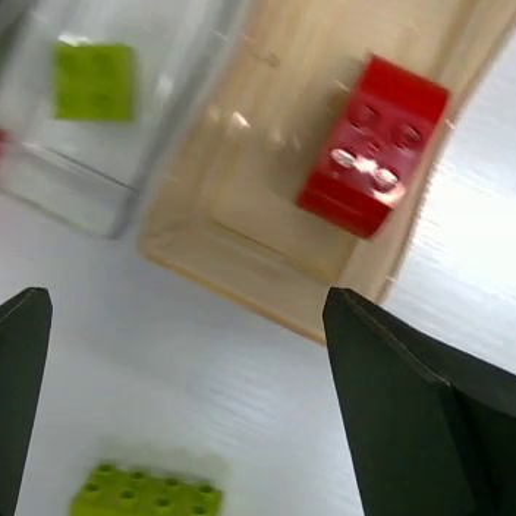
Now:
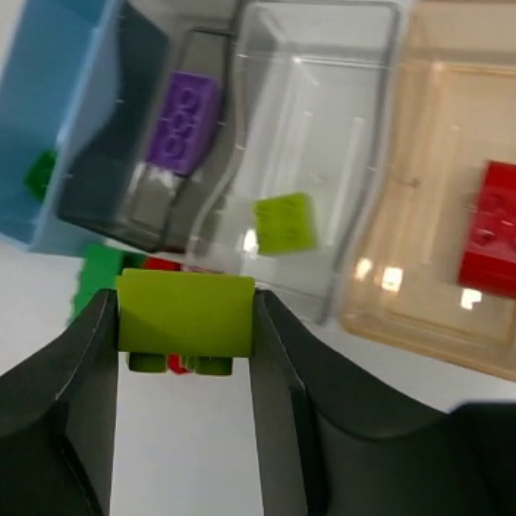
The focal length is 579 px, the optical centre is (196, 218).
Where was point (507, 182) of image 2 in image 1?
[387, 91]
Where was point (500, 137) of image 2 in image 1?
[390, 23]
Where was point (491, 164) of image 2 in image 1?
[373, 61]
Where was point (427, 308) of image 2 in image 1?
[255, 223]
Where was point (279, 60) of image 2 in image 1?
out of view
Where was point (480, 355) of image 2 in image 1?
[300, 289]
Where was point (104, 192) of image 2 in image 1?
out of view
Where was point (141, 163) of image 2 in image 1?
out of view
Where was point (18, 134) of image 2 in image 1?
out of view
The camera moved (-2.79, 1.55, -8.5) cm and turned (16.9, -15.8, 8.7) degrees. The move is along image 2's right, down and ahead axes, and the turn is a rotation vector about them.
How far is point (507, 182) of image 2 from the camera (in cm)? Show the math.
Same point in image 1: (387, 91)
Lens distortion: small
Corrected for the turn = (387, 91) rotated by (-16.9, 15.8, -8.7) degrees = (566, 215)
Parallax in x = 566 − 507 = 59 px
Pixels from centre = 566 − 196 = 370 px
Depth = (focal length × move right − pixels from centre × move ahead) / parallax = (579 × (-2.79) − 370 × (-8.5)) / 59 = (-1615.41 − (-3145)) / 59 = 1529.59 / 59 = 25.9 cm
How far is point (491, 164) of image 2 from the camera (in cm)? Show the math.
Same point in image 1: (373, 61)
Lens distortion: small
Corrected for the turn = (373, 61) rotated by (-16.9, 15.8, -8.7) degrees = (540, 188)
Parallax in x = 540 − 491 = 49 px
Pixels from centre = 540 − 196 = 344 px
Depth = (focal length × move right − pixels from centre × move ahead) / parallax = (579 × (-2.79) − 344 × (-8.5)) / 49 = (-1615.41 − (-2924)) / 49 = 1308.59 / 49 = 26.7 cm
